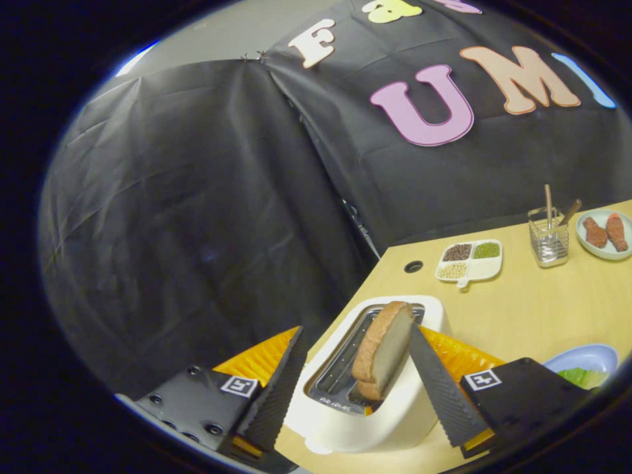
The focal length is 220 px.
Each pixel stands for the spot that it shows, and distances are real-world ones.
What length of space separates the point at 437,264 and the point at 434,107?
0.585 m

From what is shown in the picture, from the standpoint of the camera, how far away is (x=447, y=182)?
61.5 centimetres

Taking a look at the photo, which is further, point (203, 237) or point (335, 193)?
point (335, 193)

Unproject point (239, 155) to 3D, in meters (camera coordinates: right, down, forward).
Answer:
(-0.273, -0.315, 0.656)

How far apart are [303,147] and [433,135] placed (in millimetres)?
476

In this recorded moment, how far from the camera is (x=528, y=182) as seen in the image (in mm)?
406

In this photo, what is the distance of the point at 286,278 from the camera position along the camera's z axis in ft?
2.178

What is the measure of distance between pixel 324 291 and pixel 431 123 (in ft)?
2.486

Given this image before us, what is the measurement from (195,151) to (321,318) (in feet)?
2.549

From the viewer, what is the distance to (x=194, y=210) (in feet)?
1.847

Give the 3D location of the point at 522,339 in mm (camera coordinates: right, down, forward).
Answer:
(303, 182, 175)

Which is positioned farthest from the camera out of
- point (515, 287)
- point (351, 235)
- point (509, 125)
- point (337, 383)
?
point (351, 235)

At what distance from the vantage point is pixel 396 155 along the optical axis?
0.683 m

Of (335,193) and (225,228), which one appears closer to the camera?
(225,228)

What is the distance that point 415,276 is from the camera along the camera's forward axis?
0.517 m

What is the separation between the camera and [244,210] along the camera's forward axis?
0.644m

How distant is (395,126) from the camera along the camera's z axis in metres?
0.630
